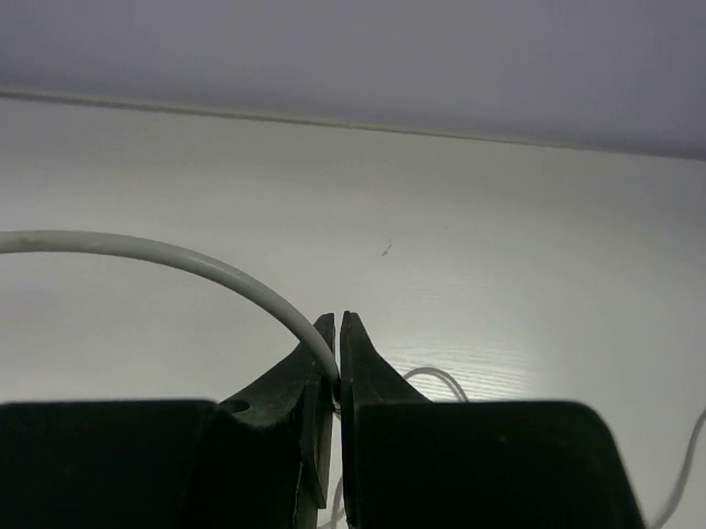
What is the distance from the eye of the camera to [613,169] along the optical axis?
566mm

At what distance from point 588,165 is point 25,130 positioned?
775 mm

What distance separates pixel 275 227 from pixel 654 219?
46.4 cm

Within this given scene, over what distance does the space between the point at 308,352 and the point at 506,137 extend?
0.576 meters

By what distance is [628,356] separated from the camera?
0.451m

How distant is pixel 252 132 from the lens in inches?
23.71

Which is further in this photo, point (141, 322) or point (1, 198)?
point (1, 198)

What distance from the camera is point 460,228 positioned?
527mm

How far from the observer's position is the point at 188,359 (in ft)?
1.495

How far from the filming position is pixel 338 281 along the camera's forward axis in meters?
0.496

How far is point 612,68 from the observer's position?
487 millimetres

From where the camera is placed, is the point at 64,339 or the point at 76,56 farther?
the point at 76,56

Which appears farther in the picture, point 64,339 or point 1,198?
point 1,198

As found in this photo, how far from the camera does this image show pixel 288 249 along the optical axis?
51.6 cm

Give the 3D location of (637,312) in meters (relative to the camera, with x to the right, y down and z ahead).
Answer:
(0.309, 0.049, 0.474)

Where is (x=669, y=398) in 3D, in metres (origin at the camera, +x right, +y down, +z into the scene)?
(0.314, 0.131, 0.431)

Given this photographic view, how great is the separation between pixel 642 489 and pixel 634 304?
0.619 feet
